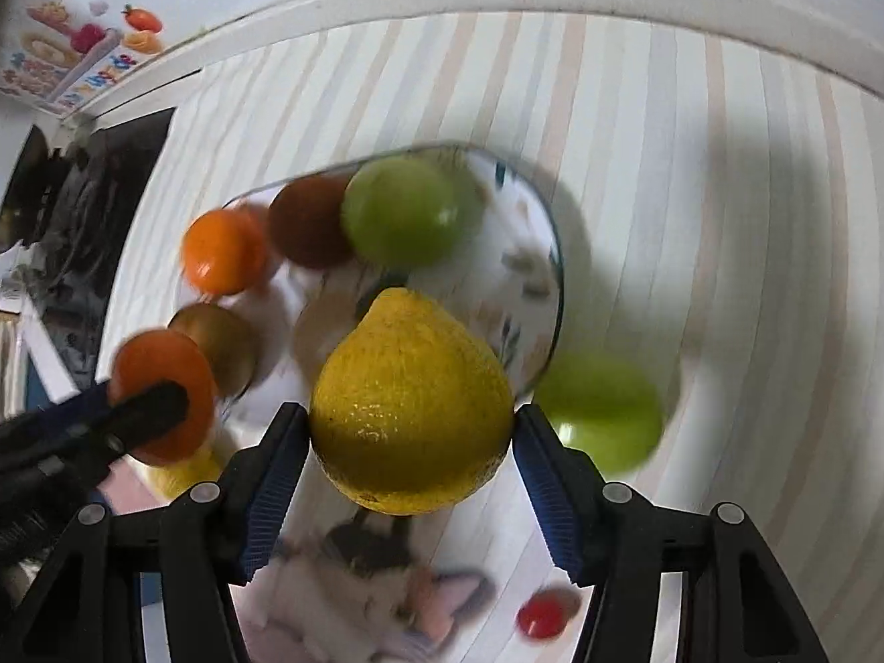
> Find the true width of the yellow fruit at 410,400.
0.053 metres wide.
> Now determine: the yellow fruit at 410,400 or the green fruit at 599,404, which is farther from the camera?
the green fruit
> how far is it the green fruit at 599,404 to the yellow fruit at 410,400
Around 0.081 metres.
